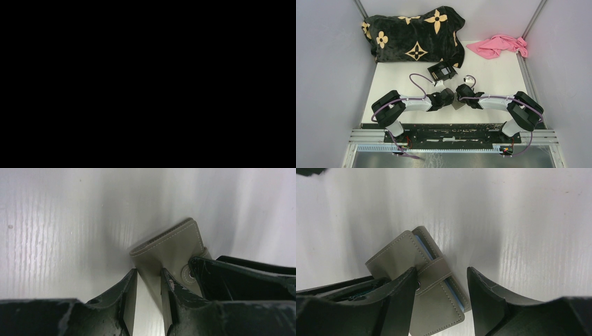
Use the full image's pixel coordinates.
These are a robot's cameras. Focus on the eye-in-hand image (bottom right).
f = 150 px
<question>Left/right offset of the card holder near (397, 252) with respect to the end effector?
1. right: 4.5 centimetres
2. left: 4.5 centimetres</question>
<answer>2.</answer>
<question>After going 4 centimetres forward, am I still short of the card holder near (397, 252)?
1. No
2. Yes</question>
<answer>1.</answer>
